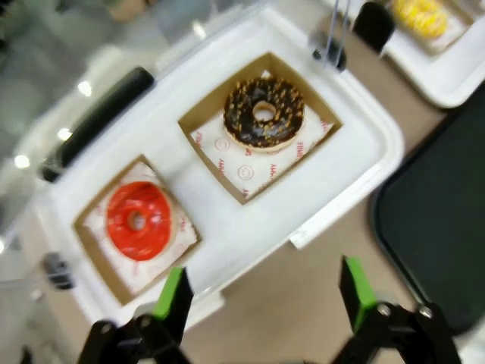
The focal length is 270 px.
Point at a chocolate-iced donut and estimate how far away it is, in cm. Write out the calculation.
Location: (275, 95)
Edge pixels: (223, 114), (303, 114)
Apparent span = 303 - 223 = 80 px
Physical span ≈ 8.8 cm
Distance from the camera = focal length · physical span / apparent span = 270 · 8.8 / 80 = 29.7 cm
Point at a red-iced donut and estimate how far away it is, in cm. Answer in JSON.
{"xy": [140, 220], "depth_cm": 30.4}
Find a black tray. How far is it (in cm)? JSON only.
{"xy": [428, 208], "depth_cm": 28.3}
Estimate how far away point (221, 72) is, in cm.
34.9
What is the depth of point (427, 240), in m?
0.279
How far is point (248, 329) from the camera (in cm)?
29.8
